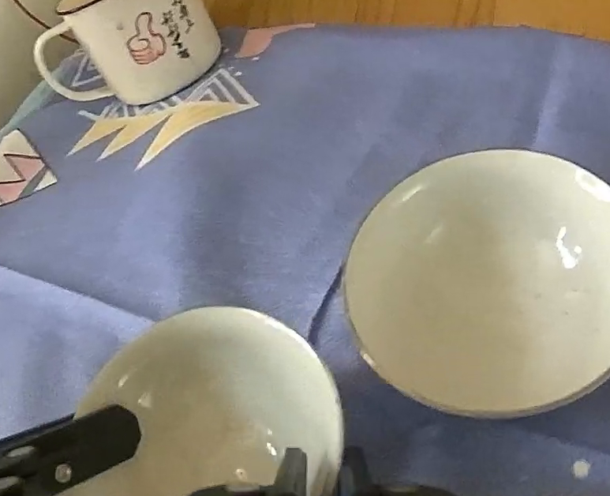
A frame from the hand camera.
What's the z-distance of the surface at <211, 99> from the camera? No need to be exact. Reply in plain English.

The camera is 342 millimetres from the surface at <211, 99>.

distance camera the surface at <346, 39>
No need to be exact. Reply in plain English.

Approximately 346 millimetres.

Which of the two, the surface at <308, 384> or the surface at <14, 103>, is further from the camera? Reply in plain English.

My answer is the surface at <14, 103>.

